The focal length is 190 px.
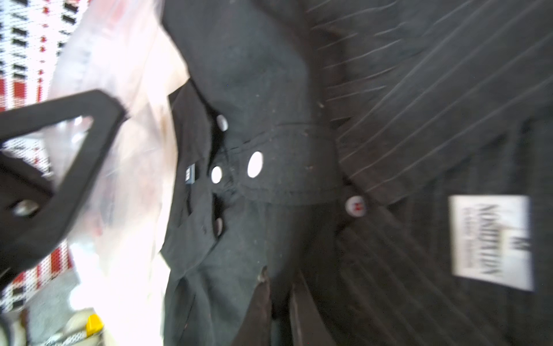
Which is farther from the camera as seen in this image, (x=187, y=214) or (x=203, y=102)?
(x=187, y=214)

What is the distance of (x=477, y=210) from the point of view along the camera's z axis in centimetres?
8.1

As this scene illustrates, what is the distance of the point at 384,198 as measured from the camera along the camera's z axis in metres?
0.102

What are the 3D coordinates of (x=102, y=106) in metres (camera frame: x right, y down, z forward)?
(-0.103, -0.035, 0.113)

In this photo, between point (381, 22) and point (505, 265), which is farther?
point (381, 22)

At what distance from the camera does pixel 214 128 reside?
158mm

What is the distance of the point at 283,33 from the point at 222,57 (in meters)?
0.040

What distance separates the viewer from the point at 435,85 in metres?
0.087

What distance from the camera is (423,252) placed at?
0.092 m

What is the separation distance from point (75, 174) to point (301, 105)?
129 millimetres

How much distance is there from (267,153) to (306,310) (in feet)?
0.188

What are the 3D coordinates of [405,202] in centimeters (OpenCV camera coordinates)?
(6.4, 1.5, 9.7)

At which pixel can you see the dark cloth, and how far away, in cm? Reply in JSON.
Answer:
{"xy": [254, 74], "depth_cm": 10.2}

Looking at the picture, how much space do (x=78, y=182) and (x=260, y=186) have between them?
0.107 m

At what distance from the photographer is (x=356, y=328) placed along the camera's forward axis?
0.337 ft

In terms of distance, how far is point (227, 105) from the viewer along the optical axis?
5.03 inches

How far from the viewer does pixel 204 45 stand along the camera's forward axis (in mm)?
123

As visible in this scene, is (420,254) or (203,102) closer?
(420,254)
